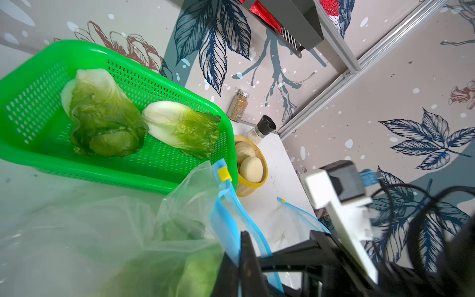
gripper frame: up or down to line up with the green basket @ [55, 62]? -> Up
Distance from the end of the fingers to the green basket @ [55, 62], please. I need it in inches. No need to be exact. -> Around 15 inches
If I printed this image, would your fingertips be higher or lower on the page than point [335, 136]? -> Lower
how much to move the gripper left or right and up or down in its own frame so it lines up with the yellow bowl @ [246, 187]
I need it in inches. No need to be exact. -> Right 1 inch / down 8 inches
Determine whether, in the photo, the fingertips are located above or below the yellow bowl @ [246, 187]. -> Below
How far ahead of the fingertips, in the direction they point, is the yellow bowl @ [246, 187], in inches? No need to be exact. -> Around 12 inches
